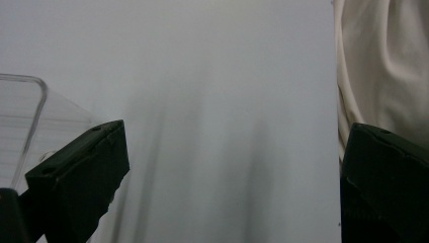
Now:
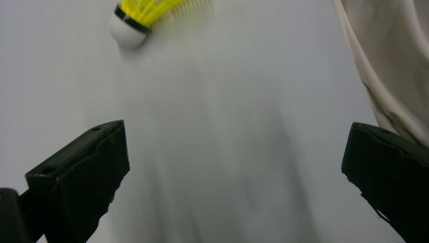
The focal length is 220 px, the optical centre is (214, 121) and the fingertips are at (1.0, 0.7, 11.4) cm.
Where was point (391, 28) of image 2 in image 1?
[368, 47]
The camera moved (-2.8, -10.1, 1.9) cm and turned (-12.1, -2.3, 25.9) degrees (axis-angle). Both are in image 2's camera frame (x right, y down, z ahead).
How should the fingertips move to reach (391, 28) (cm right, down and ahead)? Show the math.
Same point in image 1: (368, 47)
Lens distortion: small
Corrected for the turn = (368, 47) rotated by (12.1, 2.3, -25.9) degrees = (336, -87)
Parallax in y = -87 − 28 = -115 px
Pixels from centre = -87 − 121 = -208 px
Depth = (focal length × move down − pixels from centre × move ahead) ÷ parallax = (220 × (-10.1) − (-208) × 1.9) ÷ (-115) = (-2222 − (-395.2)) ÷ (-115) = -1826.8 ÷ (-115) = 15.9 cm
Right of the camera = (x − centre x) × depth ÷ focal length = (391 − 214) × 15.9 ÷ 220 = 12.8 cm
Down from the camera = (y − centre y) × depth ÷ focal length = (28 − 121) × 15.9 ÷ 220 = -6.7 cm
Offset = (right, down, depth) − fingertips = (12.8, -6.7, 15.9) − (1.0, 0.7, 11.4) = (11.8, -7.4, 4.5) cm
Between the fingers? no
